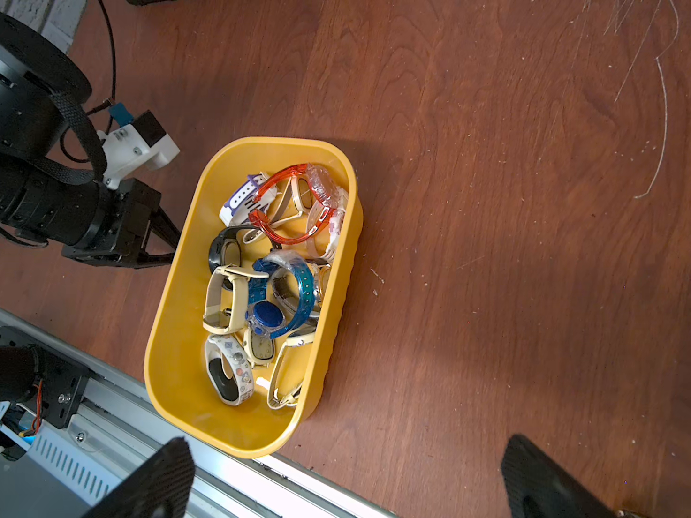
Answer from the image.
The arm's lateral step to align the jaws with the blue watch is 6.1 centimeters left.
The fingertips would come level with the blue watch after a forward move of 19.0 centimeters.
